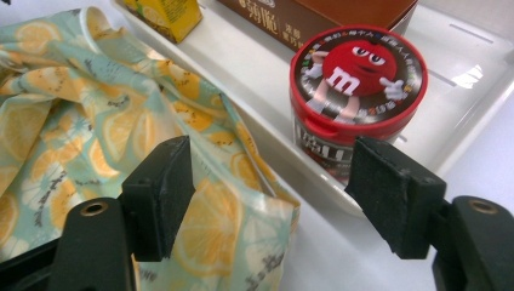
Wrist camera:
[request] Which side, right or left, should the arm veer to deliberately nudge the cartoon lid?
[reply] Right.
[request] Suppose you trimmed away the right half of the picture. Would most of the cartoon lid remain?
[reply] No.
